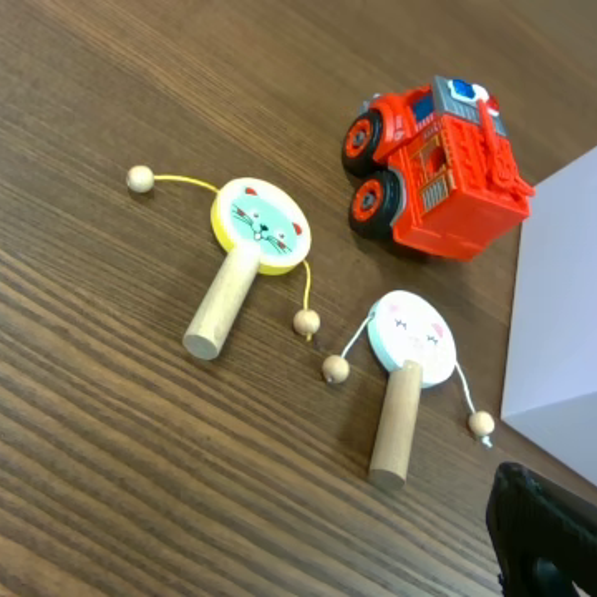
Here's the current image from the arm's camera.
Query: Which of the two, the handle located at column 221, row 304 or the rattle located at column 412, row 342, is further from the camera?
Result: The rattle
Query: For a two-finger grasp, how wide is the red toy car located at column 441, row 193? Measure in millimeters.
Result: 81 millimeters
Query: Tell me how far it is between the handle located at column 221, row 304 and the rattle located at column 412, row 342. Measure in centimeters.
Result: 10.4 centimeters
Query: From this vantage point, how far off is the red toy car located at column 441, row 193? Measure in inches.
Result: 9.5 inches
